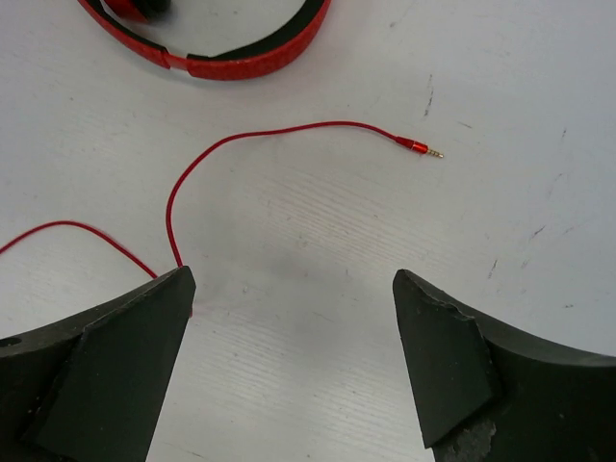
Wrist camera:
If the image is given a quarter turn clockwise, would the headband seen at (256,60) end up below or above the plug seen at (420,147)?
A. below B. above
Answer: B
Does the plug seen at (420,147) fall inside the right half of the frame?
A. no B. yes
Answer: B
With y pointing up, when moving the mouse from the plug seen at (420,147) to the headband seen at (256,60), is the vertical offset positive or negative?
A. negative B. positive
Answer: B
